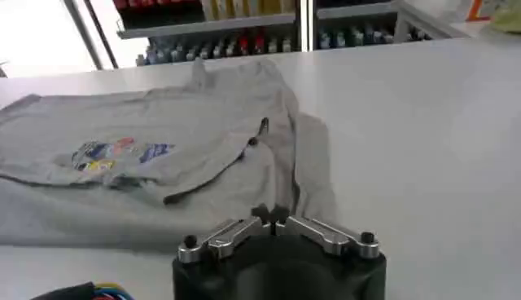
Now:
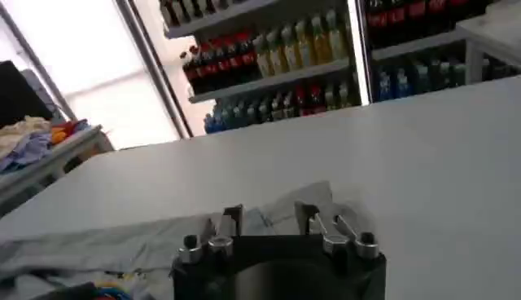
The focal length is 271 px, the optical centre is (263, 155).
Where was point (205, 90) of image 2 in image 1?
[138, 26]
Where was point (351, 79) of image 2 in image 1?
[295, 36]
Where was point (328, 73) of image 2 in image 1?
[274, 26]
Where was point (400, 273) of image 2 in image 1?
[345, 178]
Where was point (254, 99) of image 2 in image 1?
[194, 44]
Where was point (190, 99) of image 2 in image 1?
[120, 33]
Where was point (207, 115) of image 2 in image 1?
[140, 55]
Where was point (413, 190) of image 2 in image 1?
[355, 119]
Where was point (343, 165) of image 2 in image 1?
[295, 98]
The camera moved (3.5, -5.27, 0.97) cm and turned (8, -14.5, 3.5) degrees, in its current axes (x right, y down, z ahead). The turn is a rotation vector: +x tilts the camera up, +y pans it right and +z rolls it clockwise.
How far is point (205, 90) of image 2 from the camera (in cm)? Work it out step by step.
Match in image 1: (138, 26)
Lens distortion: small
With the camera's turn undone = (138, 26) rotated by (-8, 14.5, -3.5) degrees = (213, 83)
Parallax in x = 213 - 205 = 8 px, too small to triangulate
Depth ≈ 149.8 cm
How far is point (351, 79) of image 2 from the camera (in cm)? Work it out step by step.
Match in image 1: (295, 36)
Lens distortion: small
With the camera's turn undone = (295, 36) rotated by (-8, 14.5, -3.5) degrees = (358, 70)
Parallax in y = 70 - 79 = -9 px, too small to triangulate
Depth ≈ 124.5 cm
